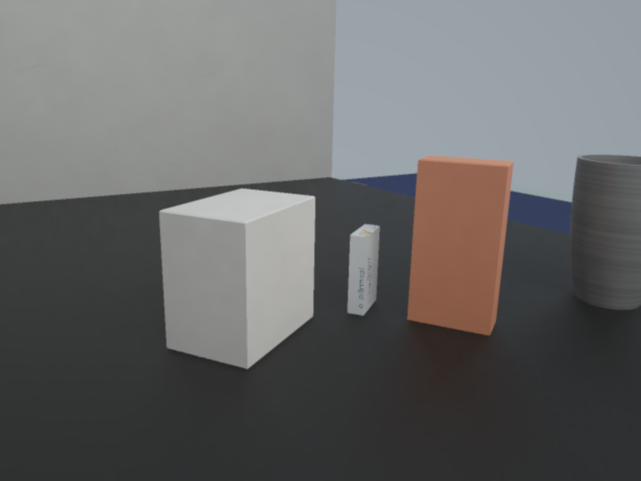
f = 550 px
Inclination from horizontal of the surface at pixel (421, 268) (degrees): 90
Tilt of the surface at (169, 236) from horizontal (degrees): 90
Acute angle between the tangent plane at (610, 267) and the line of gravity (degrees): 9
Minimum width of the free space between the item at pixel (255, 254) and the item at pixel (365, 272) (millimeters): 24
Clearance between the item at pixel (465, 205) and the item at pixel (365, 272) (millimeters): 29
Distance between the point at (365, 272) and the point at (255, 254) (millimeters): 99
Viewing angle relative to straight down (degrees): 75
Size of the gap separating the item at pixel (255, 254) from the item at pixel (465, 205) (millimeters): 62
